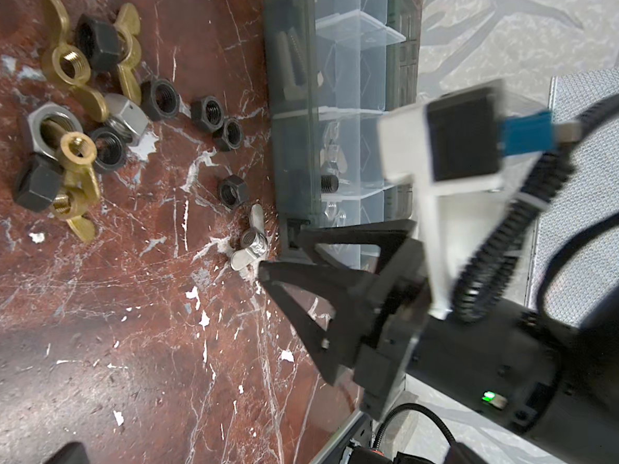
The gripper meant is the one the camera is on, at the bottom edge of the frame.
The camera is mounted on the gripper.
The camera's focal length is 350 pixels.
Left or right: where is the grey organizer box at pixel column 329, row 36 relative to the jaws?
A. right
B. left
A
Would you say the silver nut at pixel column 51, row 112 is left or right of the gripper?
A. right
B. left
B
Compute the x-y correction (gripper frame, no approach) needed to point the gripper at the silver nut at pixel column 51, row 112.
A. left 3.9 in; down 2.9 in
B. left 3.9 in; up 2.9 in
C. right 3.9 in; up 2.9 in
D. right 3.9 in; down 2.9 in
B
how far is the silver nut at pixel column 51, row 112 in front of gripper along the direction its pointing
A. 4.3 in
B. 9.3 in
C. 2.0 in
A
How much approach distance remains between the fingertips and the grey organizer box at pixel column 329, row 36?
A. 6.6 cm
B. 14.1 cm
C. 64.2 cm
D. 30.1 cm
D
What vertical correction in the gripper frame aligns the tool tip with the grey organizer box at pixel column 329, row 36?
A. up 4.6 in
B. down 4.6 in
A
